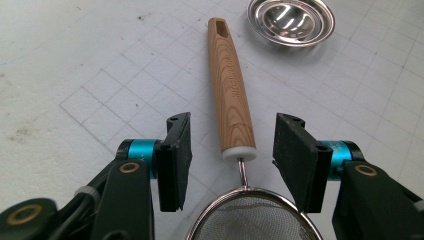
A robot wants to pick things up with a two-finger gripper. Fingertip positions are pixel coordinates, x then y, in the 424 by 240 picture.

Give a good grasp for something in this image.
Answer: [[195, 88], [254, 85]]

